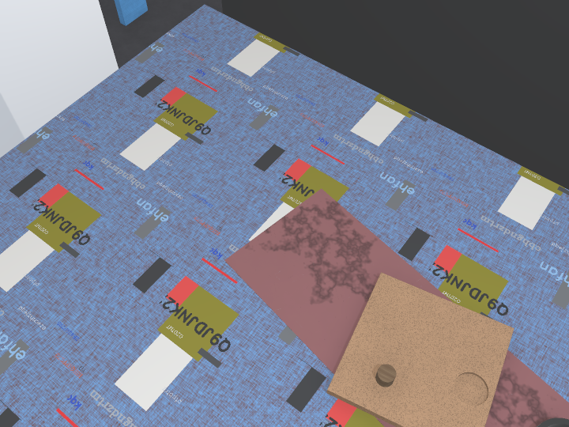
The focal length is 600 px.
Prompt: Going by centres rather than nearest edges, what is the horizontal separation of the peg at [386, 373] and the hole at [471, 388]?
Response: 5 inches

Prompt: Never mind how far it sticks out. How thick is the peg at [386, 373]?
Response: 1 inch

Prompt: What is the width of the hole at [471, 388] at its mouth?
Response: 2 inches

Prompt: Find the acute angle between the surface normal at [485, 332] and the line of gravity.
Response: 0°

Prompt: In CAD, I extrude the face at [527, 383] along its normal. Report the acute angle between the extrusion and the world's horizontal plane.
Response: 90°

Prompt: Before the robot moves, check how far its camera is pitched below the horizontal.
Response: 56°

